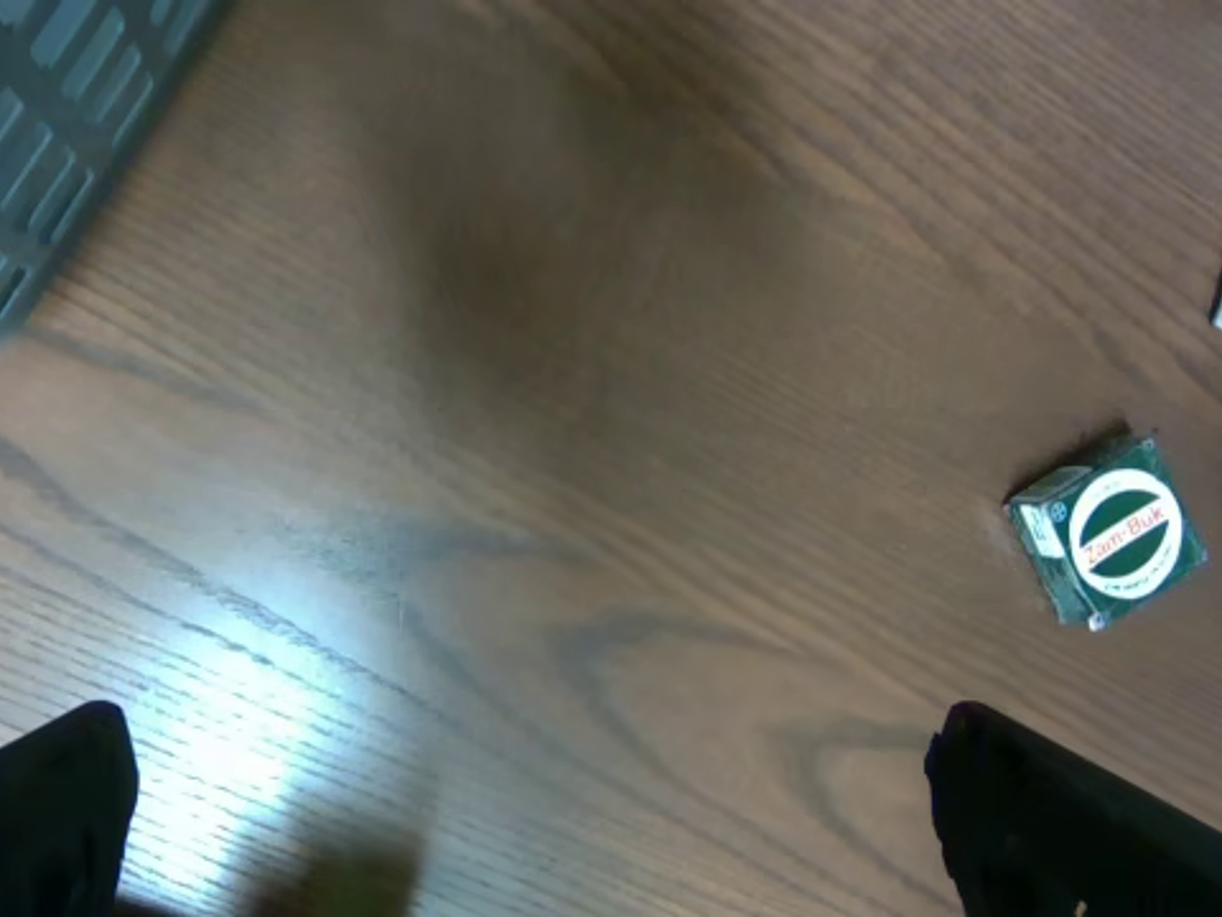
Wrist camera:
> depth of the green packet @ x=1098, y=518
The green packet @ x=1098, y=518 sits about 350 mm away.
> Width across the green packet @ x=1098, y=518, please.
Close to 66 mm.
